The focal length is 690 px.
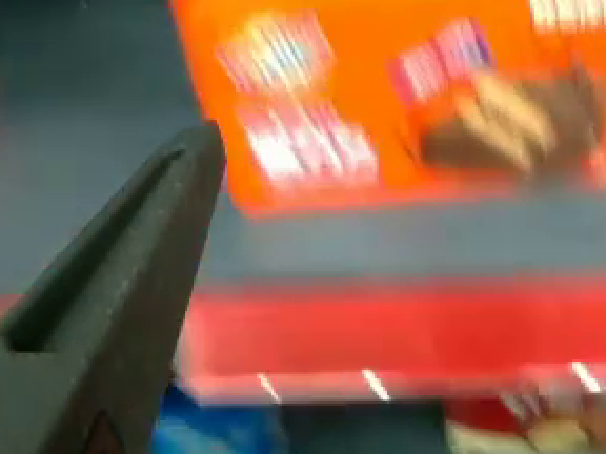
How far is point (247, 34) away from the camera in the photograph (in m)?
0.260

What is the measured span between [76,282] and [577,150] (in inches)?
9.17

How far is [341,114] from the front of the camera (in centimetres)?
27.7

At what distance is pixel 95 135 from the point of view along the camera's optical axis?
40.1cm

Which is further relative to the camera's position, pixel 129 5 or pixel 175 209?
pixel 129 5

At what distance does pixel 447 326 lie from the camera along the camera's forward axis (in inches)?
10.48

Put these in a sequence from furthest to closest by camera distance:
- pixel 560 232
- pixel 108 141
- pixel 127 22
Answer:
pixel 127 22, pixel 108 141, pixel 560 232

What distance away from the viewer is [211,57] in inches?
10.56

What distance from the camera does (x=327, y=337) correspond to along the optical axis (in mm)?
278

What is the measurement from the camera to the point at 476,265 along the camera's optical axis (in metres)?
0.259

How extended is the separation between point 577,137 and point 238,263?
0.148 m

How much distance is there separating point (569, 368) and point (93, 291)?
0.220 metres

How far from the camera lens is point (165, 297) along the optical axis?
0.337 ft

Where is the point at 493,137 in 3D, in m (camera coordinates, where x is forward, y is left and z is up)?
(0.275, -0.078, 0.037)

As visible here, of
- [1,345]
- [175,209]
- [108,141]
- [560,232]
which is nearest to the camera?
[1,345]

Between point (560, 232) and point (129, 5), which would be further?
point (129, 5)

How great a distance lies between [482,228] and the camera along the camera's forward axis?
10.87 inches

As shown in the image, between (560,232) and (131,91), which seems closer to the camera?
(560,232)

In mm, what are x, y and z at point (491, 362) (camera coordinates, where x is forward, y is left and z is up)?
(269, -74, -54)

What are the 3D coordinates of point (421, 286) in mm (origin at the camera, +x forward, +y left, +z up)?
(263, -46, -23)

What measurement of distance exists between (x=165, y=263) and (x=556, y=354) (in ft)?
0.667

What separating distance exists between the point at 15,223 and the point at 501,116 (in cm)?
22.6

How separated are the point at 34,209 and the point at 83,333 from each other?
0.939ft
